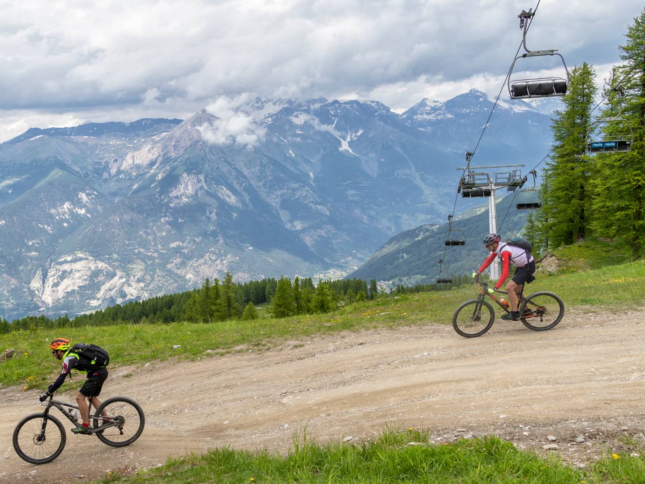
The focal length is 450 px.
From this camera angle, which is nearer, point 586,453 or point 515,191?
point 586,453

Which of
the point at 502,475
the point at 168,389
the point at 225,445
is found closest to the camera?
the point at 502,475

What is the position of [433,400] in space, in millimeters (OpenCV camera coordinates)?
(2517, 3588, 10278)

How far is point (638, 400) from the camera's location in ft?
29.3

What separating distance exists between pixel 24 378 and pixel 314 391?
11.9m

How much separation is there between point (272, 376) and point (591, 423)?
902cm

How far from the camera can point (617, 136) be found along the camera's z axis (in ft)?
65.4

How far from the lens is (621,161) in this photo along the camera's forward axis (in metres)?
38.0

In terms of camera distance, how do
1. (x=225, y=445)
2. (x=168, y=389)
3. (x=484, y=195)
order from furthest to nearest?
(x=484, y=195) > (x=168, y=389) > (x=225, y=445)

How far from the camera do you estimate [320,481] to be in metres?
6.75

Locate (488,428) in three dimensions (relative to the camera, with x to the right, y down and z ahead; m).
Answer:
(3.11, 3.50, 8.53)

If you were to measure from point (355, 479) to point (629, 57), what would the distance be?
45.1 meters

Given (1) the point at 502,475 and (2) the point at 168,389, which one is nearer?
(1) the point at 502,475

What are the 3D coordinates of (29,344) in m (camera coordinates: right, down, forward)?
(-13.76, 4.83, 20.83)

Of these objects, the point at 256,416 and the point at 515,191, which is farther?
the point at 515,191

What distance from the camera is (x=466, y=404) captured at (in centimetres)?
980

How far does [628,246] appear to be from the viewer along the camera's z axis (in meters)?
42.6

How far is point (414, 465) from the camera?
23.0 ft

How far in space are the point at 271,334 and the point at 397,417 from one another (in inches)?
445

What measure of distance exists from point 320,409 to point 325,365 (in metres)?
3.56

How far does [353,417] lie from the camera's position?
10.2m

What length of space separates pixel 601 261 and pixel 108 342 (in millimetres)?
40614

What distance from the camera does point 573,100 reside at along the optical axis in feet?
155
